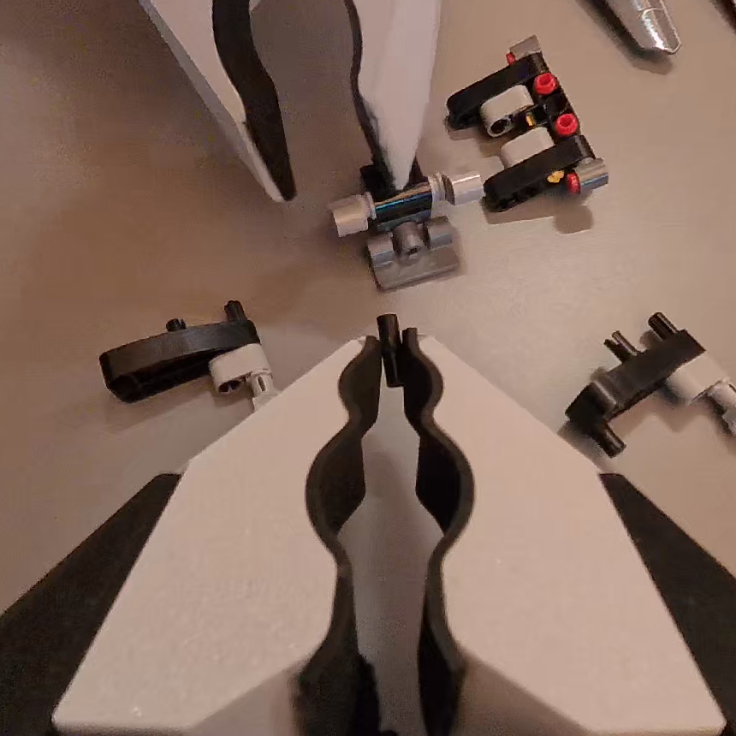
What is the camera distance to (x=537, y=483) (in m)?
0.092

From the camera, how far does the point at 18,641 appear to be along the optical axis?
2.79 inches

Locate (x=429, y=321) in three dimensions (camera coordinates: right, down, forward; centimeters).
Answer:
(1.7, -1.2, 19.1)

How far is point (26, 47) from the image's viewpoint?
24.7 centimetres

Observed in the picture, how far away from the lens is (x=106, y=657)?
0.069 metres

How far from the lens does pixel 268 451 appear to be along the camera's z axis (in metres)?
0.098

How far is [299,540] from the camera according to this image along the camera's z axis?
8.3 cm

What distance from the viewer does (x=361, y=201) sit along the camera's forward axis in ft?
0.611

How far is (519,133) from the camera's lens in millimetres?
215

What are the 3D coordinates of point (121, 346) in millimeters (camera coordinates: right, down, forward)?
(-62, -5, 177)

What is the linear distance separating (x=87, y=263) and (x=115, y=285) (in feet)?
0.041

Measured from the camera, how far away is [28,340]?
0.198 metres

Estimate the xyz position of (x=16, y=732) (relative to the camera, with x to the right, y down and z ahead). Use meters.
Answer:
(-0.032, 0.033, 0.062)
